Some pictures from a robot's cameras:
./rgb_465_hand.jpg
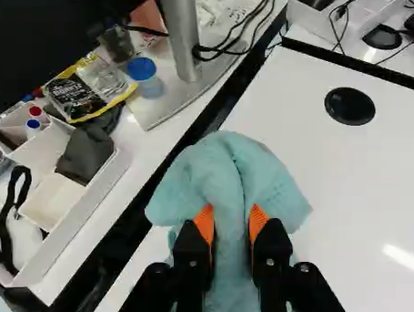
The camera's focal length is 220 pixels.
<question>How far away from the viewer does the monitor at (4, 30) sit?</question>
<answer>The estimated depth of the monitor at (4, 30) from the camera is 26.8 cm.</answer>
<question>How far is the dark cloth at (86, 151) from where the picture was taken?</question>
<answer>The dark cloth at (86, 151) has a depth from the camera of 35.7 cm.</answer>
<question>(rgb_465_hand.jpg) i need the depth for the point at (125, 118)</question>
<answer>The point at (125, 118) sits 46.1 cm from the camera.</answer>
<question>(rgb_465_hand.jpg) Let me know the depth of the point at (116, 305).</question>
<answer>The distance from the camera to the point at (116, 305) is 25.8 cm.</answer>
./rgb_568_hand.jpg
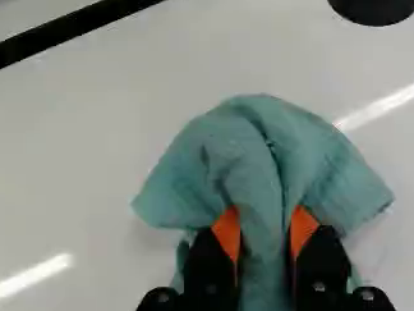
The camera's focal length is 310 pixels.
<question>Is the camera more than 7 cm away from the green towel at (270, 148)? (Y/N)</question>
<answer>Y</answer>
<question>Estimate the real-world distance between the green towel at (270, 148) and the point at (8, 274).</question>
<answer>The vector from the green towel at (270, 148) to the point at (8, 274) has a length of 20.9 cm.</answer>
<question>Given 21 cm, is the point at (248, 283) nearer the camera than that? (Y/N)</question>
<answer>Y</answer>
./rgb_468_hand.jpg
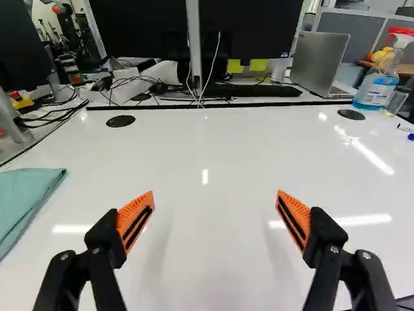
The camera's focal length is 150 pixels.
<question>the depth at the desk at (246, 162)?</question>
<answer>The photo places the desk at (246, 162) at a depth of 36.3 cm.</answer>
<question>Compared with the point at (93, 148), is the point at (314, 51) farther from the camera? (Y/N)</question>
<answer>Y</answer>
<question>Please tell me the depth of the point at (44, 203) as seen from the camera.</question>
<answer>Looking through the camera, the point at (44, 203) is about 26.9 cm away.</answer>
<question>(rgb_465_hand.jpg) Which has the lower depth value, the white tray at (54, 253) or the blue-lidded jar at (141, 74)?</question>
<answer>Comparing the white tray at (54, 253) and the blue-lidded jar at (141, 74), the smaller distance from the camera belongs to the white tray.</answer>
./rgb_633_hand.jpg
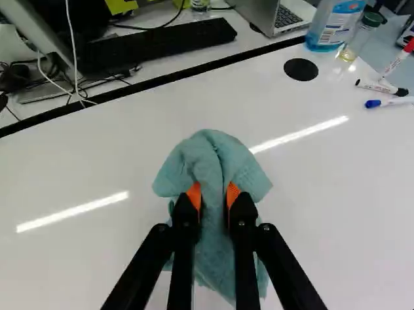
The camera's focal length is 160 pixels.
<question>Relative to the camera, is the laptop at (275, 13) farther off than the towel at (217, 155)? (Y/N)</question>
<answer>Y</answer>
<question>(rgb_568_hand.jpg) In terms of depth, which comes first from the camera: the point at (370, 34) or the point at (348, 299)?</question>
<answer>Out of the point at (370, 34) and the point at (348, 299), closest to the camera is the point at (348, 299).</answer>
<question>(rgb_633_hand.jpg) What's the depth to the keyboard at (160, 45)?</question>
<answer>The keyboard at (160, 45) appears at a camera distance of 44.5 cm.</answer>
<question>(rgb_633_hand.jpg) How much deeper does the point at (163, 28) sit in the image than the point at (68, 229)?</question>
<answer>The depth of the point at (163, 28) exceeds that of the point at (68, 229) by 20.9 cm.</answer>
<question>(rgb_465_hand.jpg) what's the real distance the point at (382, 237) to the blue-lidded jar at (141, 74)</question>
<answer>The distance separating the point at (382, 237) and the blue-lidded jar at (141, 74) is roughly 49.1 cm.</answer>
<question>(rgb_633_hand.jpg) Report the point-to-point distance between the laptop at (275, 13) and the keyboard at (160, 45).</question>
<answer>Measured point to point, the laptop at (275, 13) and the keyboard at (160, 45) are 31.6 cm apart.</answer>
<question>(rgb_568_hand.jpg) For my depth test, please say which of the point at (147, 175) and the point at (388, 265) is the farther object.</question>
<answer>Seen from the camera, of the point at (147, 175) and the point at (388, 265) the further one is the point at (147, 175).</answer>
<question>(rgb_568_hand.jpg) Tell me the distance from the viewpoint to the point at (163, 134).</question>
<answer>The z-distance from the camera to the point at (163, 134) is 25.8 cm.</answer>
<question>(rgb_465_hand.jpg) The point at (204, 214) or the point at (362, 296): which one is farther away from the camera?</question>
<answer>Out of the point at (204, 214) and the point at (362, 296), the one further from the camera is the point at (362, 296).</answer>
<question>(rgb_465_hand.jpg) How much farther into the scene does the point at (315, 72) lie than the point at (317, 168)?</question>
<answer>Subtracting the depth of the point at (317, 168) from that of the point at (315, 72) gives 9.9 cm.</answer>
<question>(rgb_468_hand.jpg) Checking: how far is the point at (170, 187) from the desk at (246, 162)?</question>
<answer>As the crow flies, the point at (170, 187) to the desk at (246, 162) is 18.0 cm.</answer>
